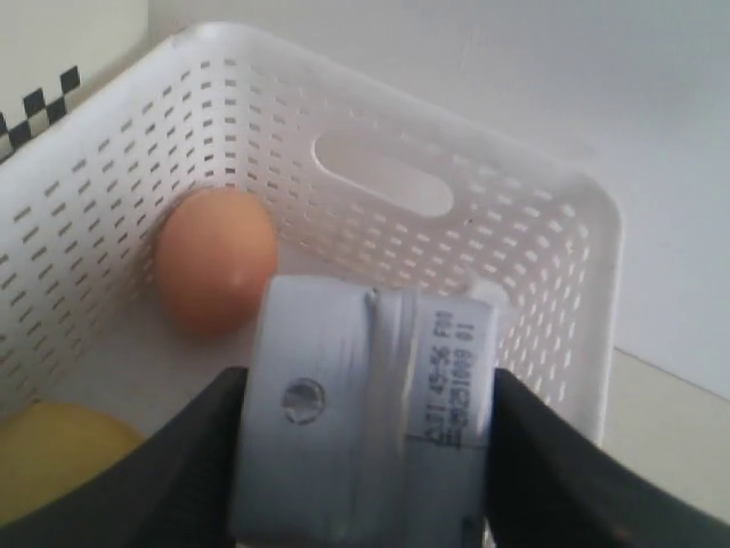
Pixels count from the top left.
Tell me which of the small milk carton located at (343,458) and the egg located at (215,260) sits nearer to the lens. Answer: the small milk carton
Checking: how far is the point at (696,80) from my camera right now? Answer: 16.2 cm
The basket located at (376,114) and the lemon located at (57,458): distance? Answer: 12.9 cm
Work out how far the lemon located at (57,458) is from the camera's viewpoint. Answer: 12.9 cm
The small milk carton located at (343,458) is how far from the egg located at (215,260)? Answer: 11.4 cm
